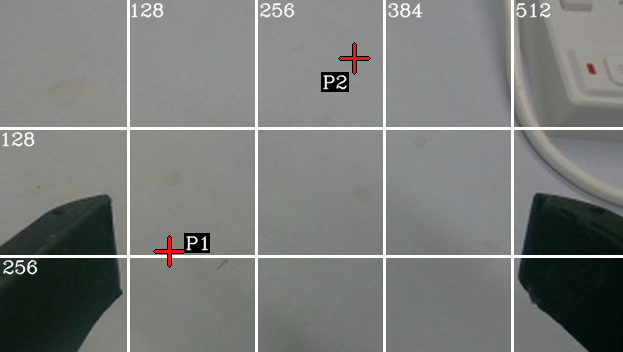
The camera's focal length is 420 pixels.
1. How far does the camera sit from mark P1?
approximately 17.5 cm
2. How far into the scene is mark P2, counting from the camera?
approximately 23.8 cm
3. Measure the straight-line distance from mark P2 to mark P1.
approximately 14.5 cm
